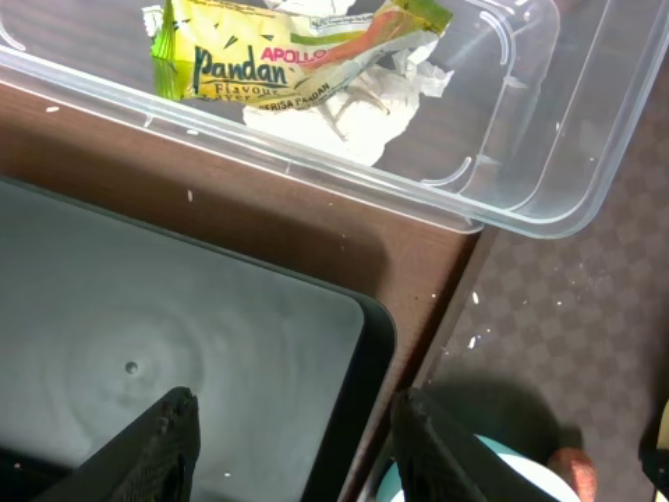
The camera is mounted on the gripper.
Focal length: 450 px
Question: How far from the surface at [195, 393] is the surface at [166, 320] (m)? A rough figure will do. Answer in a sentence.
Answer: Measured point to point, the surface at [166, 320] and the surface at [195, 393] are 0.05 m apart.

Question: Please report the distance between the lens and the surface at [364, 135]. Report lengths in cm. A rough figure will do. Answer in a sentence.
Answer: From where the picture was taken, the surface at [364, 135] is about 23 cm away.

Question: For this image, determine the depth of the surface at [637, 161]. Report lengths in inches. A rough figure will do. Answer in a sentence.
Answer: The camera is separated from the surface at [637, 161] by 11 in.

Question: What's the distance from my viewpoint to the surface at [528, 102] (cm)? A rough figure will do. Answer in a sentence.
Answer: The z-distance from the camera to the surface at [528, 102] is 27 cm.

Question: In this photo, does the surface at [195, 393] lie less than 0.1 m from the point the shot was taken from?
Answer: no

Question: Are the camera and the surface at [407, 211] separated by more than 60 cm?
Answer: no

